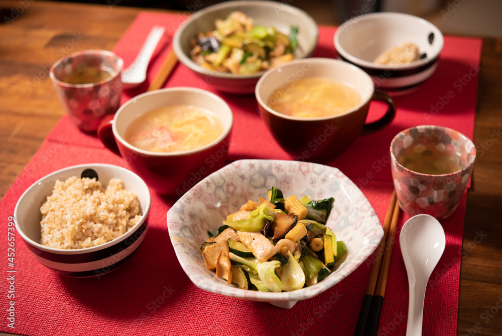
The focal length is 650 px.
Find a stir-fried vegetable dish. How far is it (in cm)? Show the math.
Pixel: (275, 244)
Edge pixels: (203, 254), (335, 235)
Size in the image = sqrt((335 - 203)**2 + (254 - 235)**2) = 133 px
Real size ~ 11.2 cm
Depth = focal length * real size / size in the image = 650 * 11.2 / 133 = 54.7 cm
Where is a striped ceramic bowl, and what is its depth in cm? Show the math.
Pixel: (87, 255)
Edge pixels: (17, 231), (147, 216)
Size in the image = sqrt((147 - 17)**2 + (231 - 216)**2) = 131 px
Real size ~ 11.4 cm
Depth = focal length * real size / size in the image = 650 * 11.4 / 131 = 56.6 cm
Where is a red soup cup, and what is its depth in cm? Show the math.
Pixel: (172, 163)
Edge pixels: (98, 136), (228, 144)
Size in the image = sqrt((228 - 98)**2 + (144 - 136)**2) = 130 px
Real size ~ 12.8 cm
Depth = focal length * real size / size in the image = 650 * 12.8 / 130 = 64.0 cm
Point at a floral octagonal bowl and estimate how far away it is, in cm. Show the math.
Pixel: (257, 185)
Edge pixels: (167, 223), (375, 215)
Size in the image = sqrt((375 - 167)**2 + (223 - 215)**2) = 208 px
Real size ~ 18.4 cm
Depth = focal length * real size / size in the image = 650 * 18.4 / 208 = 57.5 cm
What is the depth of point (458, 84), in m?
0.795
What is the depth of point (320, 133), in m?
0.649
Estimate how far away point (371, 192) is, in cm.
65.7
